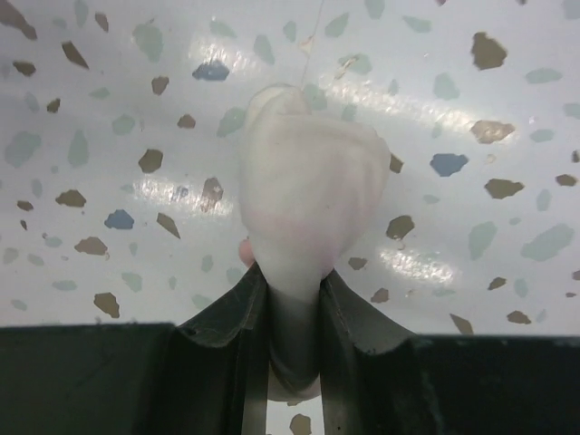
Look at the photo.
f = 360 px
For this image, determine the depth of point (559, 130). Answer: I'd say 180 millimeters.
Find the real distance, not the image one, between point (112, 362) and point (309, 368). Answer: Around 106 millimeters, point to point.
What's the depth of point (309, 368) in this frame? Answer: The depth is 128 millimeters.
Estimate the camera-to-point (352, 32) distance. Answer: It's roughly 179 millimeters from the lens.
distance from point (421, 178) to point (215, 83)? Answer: About 122 millimeters.
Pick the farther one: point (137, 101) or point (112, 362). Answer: Point (137, 101) is farther.
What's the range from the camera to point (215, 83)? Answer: 191 millimeters or so.
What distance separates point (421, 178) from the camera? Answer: 191 millimeters from the camera.
